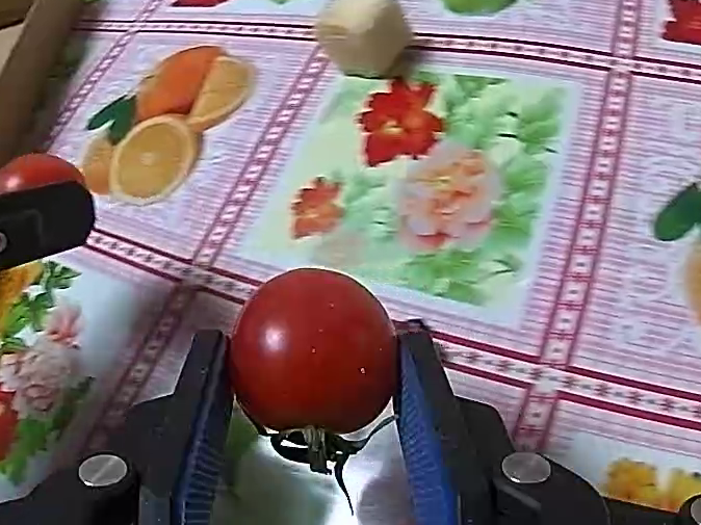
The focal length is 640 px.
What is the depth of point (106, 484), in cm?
7.1
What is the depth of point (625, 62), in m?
0.214
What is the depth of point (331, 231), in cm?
21.4
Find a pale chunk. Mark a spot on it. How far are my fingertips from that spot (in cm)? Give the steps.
Where the fingertips would meet: pixel (314, 360), depth ~ 12.9 cm
Pale chunk: pixel (362, 31), depth ~ 23.1 cm
Forward = object depth - fingertip depth = 23.1 - 12.9 = 10.2 cm
Right of the fingertips ~ 1.9 cm
Down from the fingertips ~ -9.3 cm
Distance = sqrt(forward**2 + right**2 + down**2) = sqrt(10.2**2 + 1.9**2 + (-9.3)**2) = 13.9 cm
